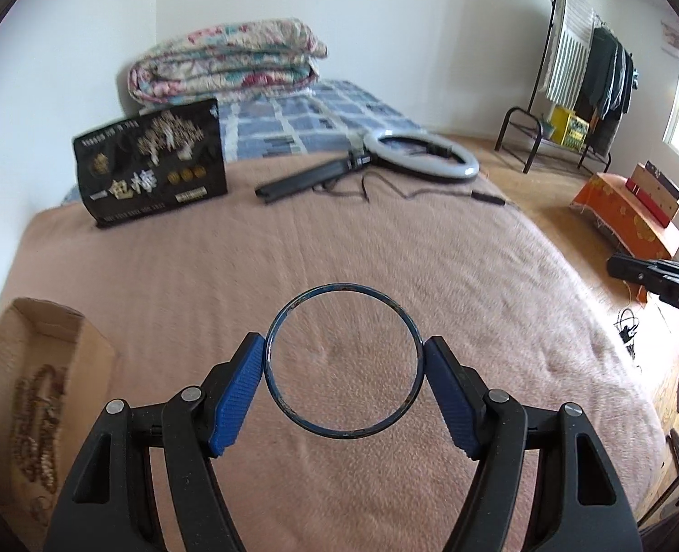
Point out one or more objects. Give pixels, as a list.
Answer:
- cardboard box [36,366]
- thin dark-blue bangle [342,362]

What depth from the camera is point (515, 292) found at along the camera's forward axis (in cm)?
30.4

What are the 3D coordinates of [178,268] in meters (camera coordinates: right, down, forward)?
(-0.187, -0.007, 0.288)

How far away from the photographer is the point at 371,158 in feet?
1.57

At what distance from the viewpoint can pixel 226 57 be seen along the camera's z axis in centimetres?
70.0

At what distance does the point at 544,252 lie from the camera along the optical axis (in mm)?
366

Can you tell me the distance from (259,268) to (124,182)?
251 millimetres

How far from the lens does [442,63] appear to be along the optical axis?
128.2 centimetres

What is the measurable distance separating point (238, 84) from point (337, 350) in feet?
3.26

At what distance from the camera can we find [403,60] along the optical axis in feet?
4.09

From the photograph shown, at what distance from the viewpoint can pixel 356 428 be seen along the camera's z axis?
19.7cm

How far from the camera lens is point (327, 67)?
1.21 metres

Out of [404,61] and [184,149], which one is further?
[404,61]

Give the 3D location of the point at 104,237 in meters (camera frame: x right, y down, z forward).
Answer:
(-0.351, -0.054, 0.308)

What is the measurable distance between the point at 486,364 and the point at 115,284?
41.9 cm

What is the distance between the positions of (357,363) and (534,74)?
2.48 m

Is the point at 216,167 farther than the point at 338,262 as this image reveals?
Yes

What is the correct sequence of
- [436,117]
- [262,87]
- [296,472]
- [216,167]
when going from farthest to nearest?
1. [436,117]
2. [262,87]
3. [216,167]
4. [296,472]
